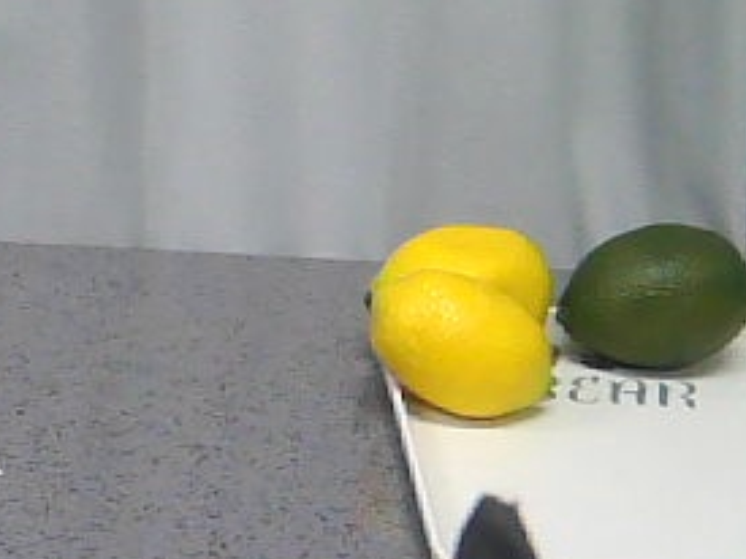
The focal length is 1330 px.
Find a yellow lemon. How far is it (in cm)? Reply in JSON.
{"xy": [457, 337], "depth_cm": 54.3}
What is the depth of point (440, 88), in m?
0.726
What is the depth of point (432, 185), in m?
0.751
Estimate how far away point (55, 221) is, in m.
0.760
